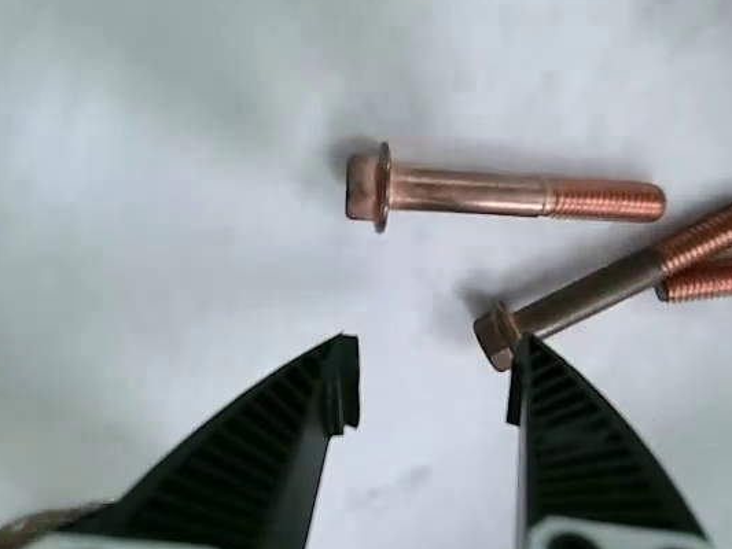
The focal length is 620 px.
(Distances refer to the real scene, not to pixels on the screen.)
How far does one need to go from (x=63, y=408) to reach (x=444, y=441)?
11.7 centimetres

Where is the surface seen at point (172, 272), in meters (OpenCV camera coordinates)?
(-0.052, -0.001, 0.170)

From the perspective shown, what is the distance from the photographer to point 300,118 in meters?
0.148

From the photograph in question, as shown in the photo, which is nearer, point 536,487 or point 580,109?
point 536,487

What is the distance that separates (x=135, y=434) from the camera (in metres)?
0.197

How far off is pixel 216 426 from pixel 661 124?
0.117 m

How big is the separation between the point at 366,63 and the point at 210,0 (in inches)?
1.44

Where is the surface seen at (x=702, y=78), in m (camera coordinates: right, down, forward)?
(0.075, -0.044, 0.136)

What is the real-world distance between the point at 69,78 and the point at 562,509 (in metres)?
0.140

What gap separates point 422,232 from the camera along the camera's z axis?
160 mm

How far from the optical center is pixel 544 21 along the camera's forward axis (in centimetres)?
13.4

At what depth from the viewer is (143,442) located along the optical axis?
19.9 cm

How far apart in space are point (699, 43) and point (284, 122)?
9.5 centimetres

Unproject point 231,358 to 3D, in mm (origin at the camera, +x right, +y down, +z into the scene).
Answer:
(-39, 24, 182)

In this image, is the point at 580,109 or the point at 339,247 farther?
the point at 339,247

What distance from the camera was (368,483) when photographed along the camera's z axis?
201 millimetres

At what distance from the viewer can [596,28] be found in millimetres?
133

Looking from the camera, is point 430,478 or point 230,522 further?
point 430,478

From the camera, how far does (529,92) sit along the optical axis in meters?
0.141

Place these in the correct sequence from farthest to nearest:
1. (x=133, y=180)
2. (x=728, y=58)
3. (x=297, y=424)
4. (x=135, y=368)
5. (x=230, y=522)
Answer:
(x=135, y=368) → (x=133, y=180) → (x=728, y=58) → (x=297, y=424) → (x=230, y=522)

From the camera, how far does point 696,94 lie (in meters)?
0.138

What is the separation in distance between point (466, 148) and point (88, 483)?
0.162 m

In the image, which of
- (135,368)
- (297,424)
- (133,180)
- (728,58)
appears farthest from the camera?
(135,368)
